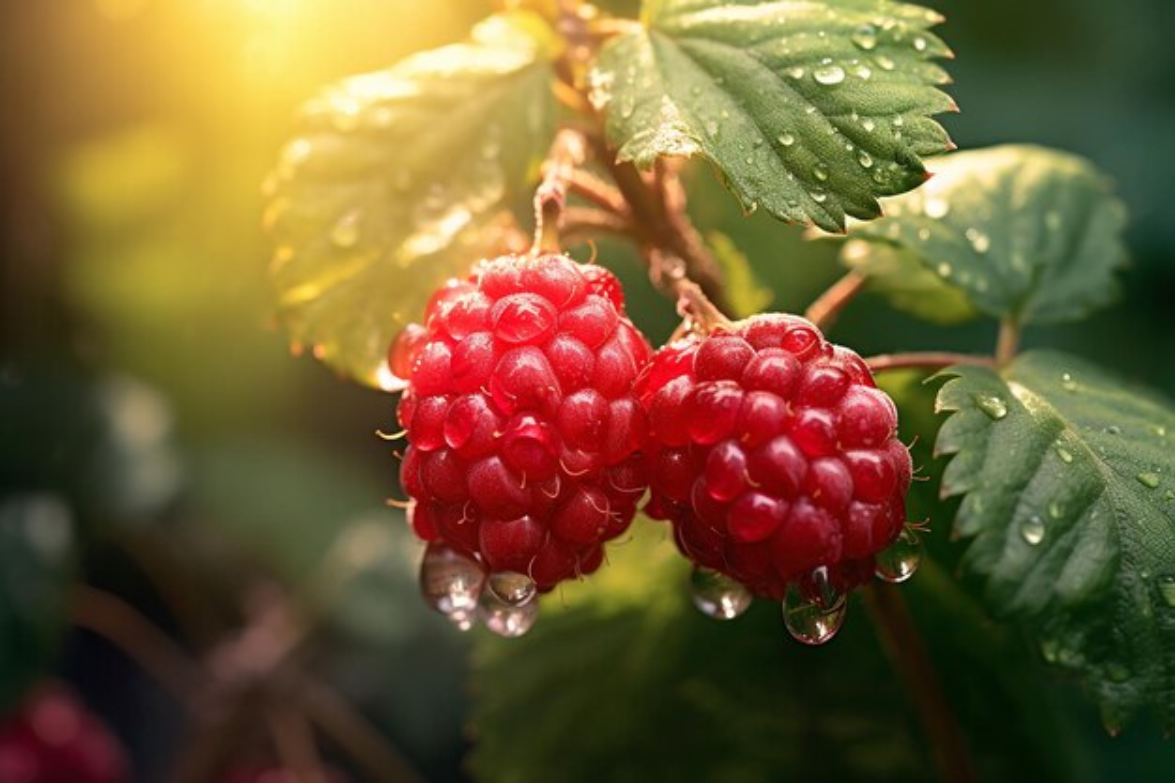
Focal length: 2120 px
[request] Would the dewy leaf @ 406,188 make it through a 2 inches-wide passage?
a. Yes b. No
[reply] a.
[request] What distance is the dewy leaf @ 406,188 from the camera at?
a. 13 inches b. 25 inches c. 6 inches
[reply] c.
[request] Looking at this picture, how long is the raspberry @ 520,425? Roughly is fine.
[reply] 1 inch
